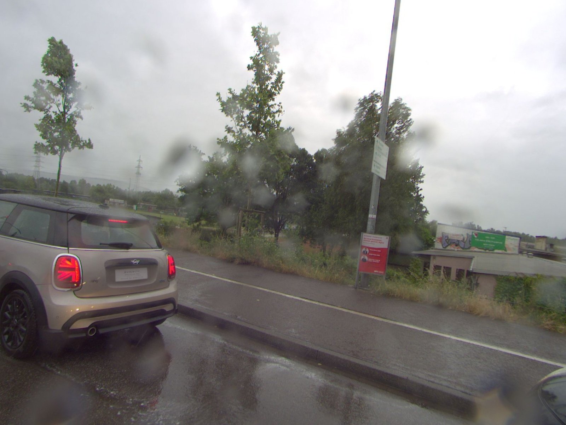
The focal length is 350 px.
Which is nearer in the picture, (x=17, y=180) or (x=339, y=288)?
(x=339, y=288)

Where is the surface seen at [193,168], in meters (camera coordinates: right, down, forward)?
(-11.06, -5.23, 42.71)

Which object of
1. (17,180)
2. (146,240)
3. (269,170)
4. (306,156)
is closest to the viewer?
(146,240)

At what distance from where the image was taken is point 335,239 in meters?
35.2

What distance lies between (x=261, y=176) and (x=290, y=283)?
16.8 ft

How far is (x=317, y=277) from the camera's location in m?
8.80

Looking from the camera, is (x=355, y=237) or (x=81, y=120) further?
(x=355, y=237)

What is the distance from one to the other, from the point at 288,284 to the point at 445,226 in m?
50.6

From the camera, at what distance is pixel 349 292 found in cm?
757

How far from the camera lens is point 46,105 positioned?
16.4 m

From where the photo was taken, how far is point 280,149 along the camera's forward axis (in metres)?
10.5

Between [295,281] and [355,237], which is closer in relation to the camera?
[295,281]

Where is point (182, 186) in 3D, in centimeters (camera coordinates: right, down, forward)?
(-1255, -316, 4291)

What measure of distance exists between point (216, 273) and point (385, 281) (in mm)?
3872

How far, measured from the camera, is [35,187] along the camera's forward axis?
67.2 ft

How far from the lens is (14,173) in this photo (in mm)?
19786

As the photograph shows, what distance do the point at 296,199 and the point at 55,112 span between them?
25970mm

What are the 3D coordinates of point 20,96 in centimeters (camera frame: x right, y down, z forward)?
(-1502, -636, 1950)

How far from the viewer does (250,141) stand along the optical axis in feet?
33.4

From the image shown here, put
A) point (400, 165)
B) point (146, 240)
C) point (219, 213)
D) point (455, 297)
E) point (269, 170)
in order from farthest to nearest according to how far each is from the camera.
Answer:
point (219, 213), point (400, 165), point (269, 170), point (455, 297), point (146, 240)

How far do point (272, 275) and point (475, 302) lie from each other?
14.2 feet

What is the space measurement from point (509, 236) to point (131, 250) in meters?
55.5

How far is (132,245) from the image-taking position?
365cm
